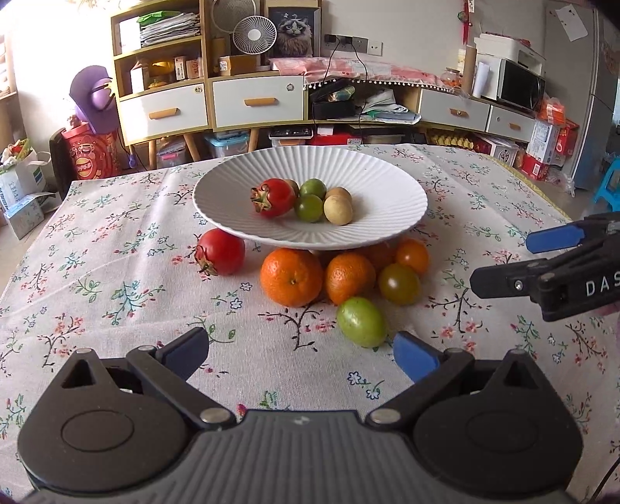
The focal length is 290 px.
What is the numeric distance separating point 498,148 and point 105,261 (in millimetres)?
1792

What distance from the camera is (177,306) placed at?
20.1 centimetres

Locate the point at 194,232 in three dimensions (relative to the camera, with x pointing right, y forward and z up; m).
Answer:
(-0.103, 0.265, 0.032)

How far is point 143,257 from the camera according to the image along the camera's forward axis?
23.8cm

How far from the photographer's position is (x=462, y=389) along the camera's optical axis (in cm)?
7.8

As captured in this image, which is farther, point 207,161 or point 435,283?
point 207,161

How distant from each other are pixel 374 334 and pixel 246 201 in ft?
0.578

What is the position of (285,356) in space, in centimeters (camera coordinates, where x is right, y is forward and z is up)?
(-1.0, 17.3, -5.7)

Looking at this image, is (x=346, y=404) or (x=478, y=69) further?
(x=478, y=69)

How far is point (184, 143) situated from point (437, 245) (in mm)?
1166

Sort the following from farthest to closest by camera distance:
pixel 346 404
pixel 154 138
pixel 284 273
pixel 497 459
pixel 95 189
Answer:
pixel 154 138, pixel 95 189, pixel 284 273, pixel 346 404, pixel 497 459

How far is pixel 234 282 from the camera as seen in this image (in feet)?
0.719

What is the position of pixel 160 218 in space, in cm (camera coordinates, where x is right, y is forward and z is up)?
(-14.9, 27.9, 4.9)

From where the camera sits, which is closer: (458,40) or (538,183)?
(458,40)

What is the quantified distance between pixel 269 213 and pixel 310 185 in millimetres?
56

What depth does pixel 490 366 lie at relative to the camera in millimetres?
77

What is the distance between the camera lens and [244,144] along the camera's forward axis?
45.60 inches

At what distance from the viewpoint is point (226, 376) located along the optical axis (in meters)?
0.162

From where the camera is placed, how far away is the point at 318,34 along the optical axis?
103.6 centimetres

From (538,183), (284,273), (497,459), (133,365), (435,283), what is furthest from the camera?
(538,183)

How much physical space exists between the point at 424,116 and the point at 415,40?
1.644 ft

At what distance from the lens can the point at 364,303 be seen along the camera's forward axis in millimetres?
174

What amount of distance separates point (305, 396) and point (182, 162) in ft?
4.053
